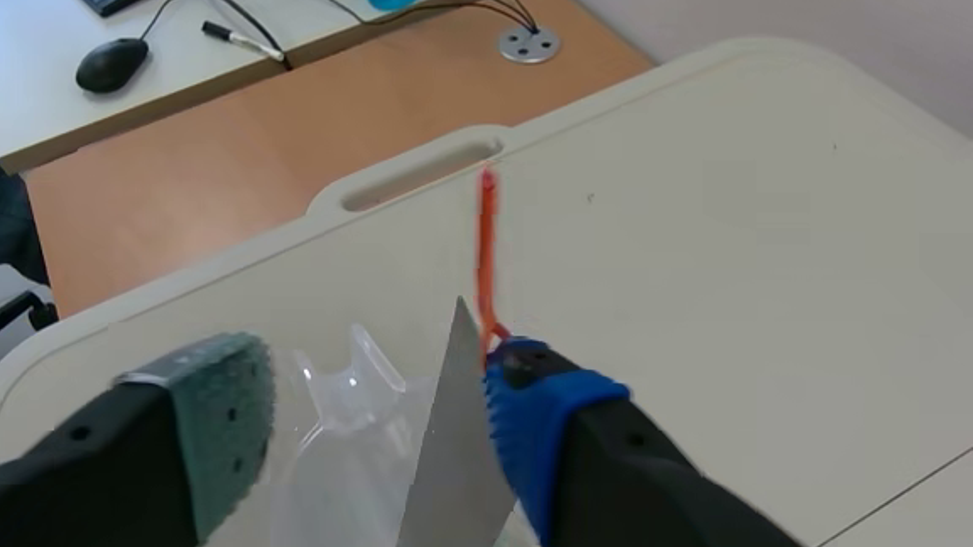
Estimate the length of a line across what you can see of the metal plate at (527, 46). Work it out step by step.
Physical size ≈ 7.3 cm
Edge pixels: (499, 45), (559, 45)
Size in pixels = 559 - 499 = 60 px
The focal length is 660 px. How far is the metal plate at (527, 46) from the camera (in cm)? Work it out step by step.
Distance from the camera = focal length × physical size / size in pixels = 660 × 7.3 / 60 = 80.3 cm
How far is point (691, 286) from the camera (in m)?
0.326
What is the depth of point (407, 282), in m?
0.339
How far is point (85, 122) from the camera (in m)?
0.762
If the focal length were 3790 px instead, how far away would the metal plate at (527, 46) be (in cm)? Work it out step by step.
Distance from the camera = focal length × physical size / size in pixels = 3790 × 7.3 / 60 = 461.1 cm
